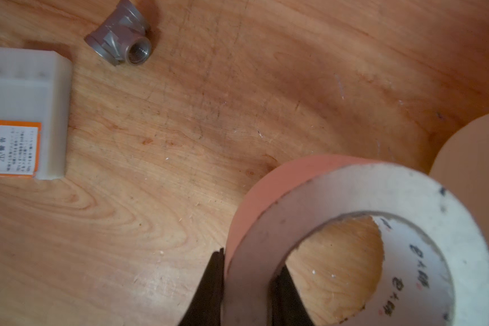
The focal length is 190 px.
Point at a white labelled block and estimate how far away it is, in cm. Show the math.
Location: (26, 112)
Edges: (21, 177), (30, 49)
Size in the image = sqrt((30 - 21)^2 + (177 - 49)^2) = 128 px
Actual size ≈ 9.4 cm
Distance = focal length * actual size / size in the image = 190 * 9.4 / 128 = 14.0 cm
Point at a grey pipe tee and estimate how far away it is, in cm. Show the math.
Location: (121, 39)
Edges: (105, 60), (144, 18)
Size in the image = sqrt((144 - 105)^2 + (60 - 18)^2) = 57 px
Actual size ≈ 4.4 cm
Distance = focal length * actual size / size in the image = 190 * 4.4 / 57 = 14.7 cm
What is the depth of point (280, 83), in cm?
17.8
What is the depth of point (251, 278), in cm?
7.1
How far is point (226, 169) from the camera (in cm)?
17.2
